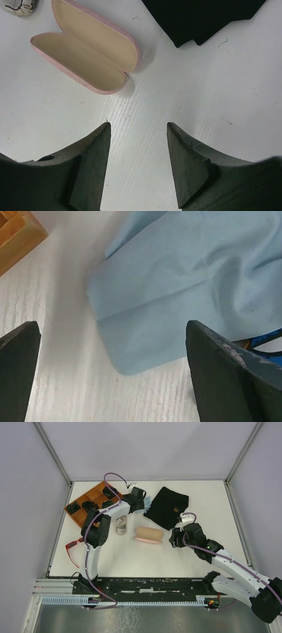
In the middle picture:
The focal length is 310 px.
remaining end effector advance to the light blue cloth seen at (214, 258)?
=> 41 mm
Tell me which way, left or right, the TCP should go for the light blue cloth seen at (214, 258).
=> right
